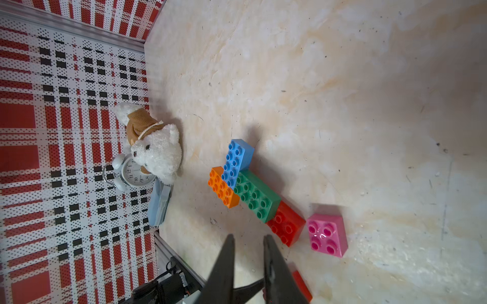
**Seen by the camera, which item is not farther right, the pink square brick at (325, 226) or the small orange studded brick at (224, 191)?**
The small orange studded brick

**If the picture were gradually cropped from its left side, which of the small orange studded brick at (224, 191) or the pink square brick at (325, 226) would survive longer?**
The pink square brick

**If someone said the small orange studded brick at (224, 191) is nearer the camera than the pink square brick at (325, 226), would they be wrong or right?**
Wrong

